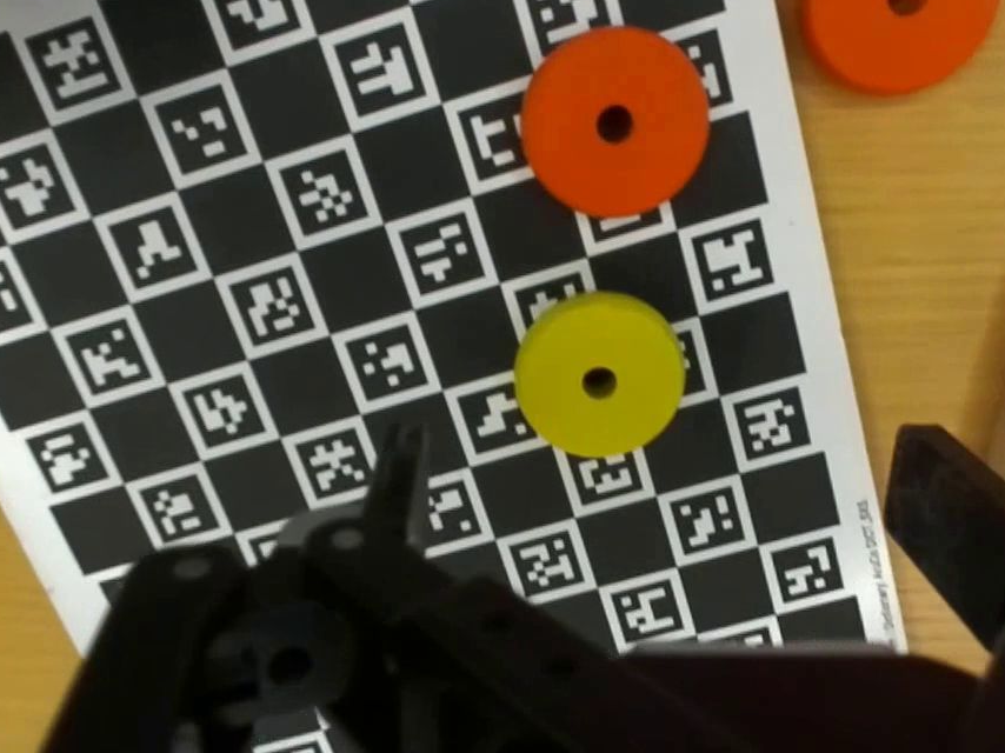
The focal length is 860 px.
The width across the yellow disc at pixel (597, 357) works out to 3.6 cm.
